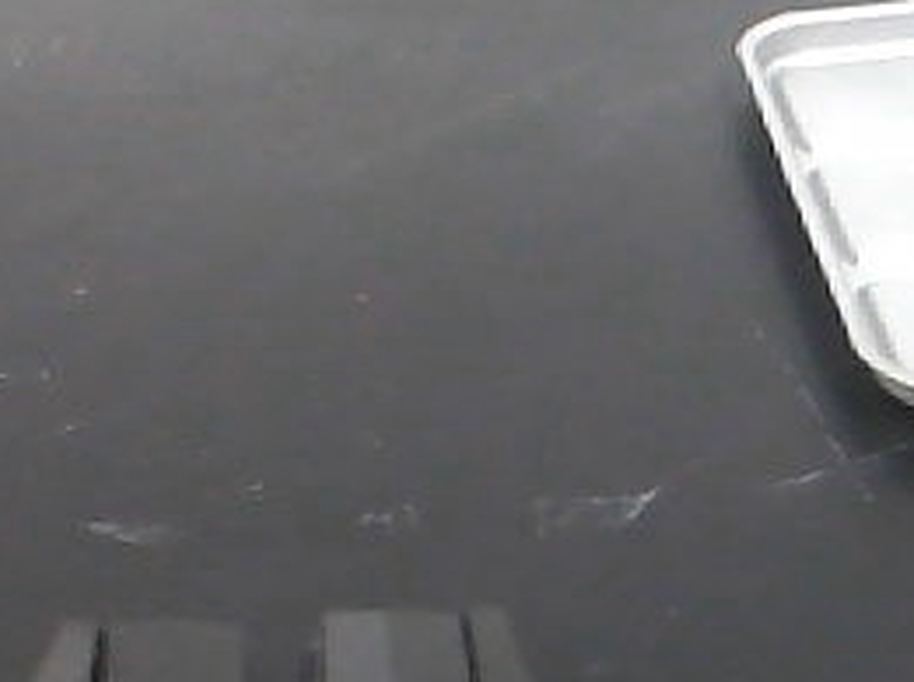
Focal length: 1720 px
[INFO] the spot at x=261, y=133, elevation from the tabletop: 0.0 cm
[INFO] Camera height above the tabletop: 22.0 cm
